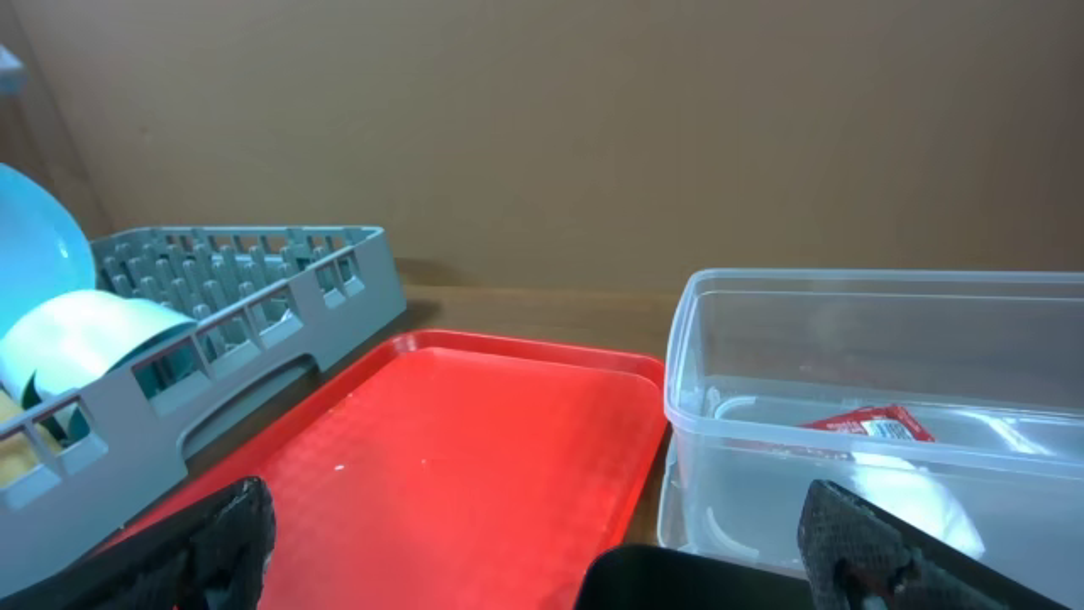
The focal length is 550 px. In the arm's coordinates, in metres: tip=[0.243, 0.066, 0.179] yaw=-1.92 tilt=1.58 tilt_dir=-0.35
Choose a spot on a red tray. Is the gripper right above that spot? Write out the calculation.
Red tray: at (453, 468)
Spot straight below the gripper: below the picture
Gap right in the picture ~ -0.080 m
Gap up in the picture ~ 0.234 m
Picture right, in the arm's axes = (cos(yaw), sin(yaw)) = (cos(-1.92), sin(-1.92)) = (-0.342, -0.940)
Picture up, in the arm's axes = (-sin(yaw), cos(yaw)) = (0.940, -0.342)
Move = gap right * picture right + gap up * picture up = -0.080 * (-0.342, -0.940) + 0.234 * (0.940, -0.342) = (0.247, -0.005) m
Target = tip + move = (0.243, 0.066) + (0.247, -0.005) = (0.490, 0.061) m
Distance to move = sqrt(0.247**2 + (-0.005)**2) = 0.247 m
Lined up (within 0.02 m)? 0.247 >= 0.02, so no
